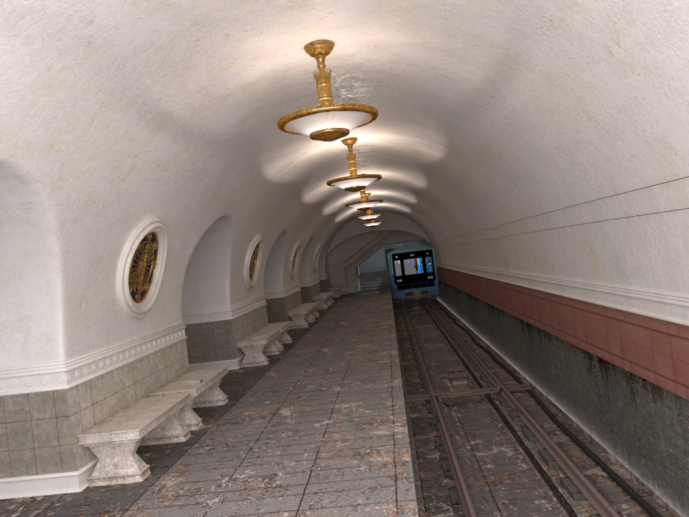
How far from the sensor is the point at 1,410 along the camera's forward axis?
18.6 feet

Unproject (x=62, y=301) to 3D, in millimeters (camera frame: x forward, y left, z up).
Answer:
(5610, 2654, -402)

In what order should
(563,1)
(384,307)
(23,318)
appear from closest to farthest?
(563,1) → (23,318) → (384,307)

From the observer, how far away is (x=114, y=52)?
4.41m

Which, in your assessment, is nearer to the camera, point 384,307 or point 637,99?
point 637,99

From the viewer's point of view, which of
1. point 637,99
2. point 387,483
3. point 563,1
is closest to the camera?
point 563,1

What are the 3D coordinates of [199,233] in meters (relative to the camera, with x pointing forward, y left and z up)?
(9.15, 2.22, 0.39)

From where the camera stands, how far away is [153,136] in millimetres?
5989

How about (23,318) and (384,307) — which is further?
(384,307)

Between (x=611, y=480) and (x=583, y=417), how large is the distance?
185 cm

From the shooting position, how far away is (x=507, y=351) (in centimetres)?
1404

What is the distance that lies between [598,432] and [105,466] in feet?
20.3

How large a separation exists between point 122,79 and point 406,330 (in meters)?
17.7

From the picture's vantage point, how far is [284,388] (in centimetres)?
925

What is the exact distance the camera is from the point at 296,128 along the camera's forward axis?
5822mm

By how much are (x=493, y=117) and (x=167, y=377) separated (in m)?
5.39

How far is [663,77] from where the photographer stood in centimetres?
392

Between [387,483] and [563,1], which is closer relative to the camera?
[563,1]

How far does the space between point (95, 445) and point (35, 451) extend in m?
0.54

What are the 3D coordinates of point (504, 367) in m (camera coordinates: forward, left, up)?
(13.31, -3.56, -2.44)

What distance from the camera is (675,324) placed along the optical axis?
5262 millimetres

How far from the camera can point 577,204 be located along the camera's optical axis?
22.7ft

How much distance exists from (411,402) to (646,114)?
812cm
